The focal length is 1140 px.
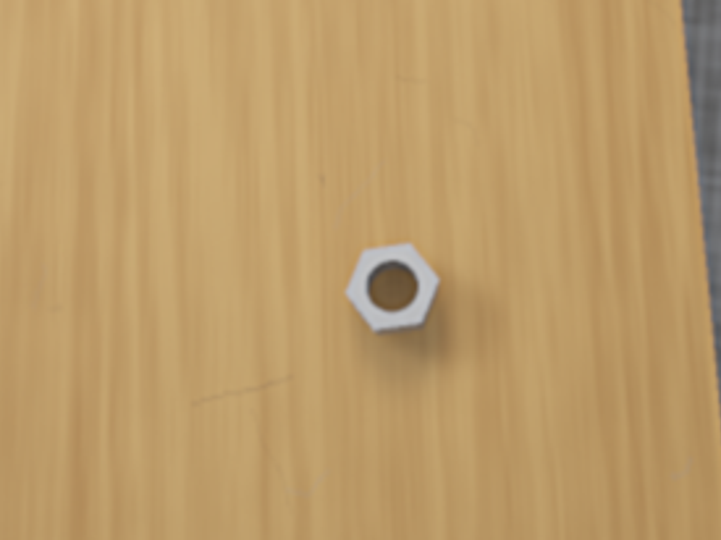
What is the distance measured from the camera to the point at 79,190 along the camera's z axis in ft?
0.968

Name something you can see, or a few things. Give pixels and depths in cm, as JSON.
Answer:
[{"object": "nut", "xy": [378, 266], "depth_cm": 27.5}]

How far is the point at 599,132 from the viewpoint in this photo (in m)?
0.286

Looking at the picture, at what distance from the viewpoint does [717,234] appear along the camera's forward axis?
0.278 metres

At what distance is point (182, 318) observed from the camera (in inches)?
11.23

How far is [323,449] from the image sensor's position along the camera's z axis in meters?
0.275

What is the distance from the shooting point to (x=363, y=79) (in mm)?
294

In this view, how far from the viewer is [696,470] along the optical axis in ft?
0.873

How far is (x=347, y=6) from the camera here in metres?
0.299
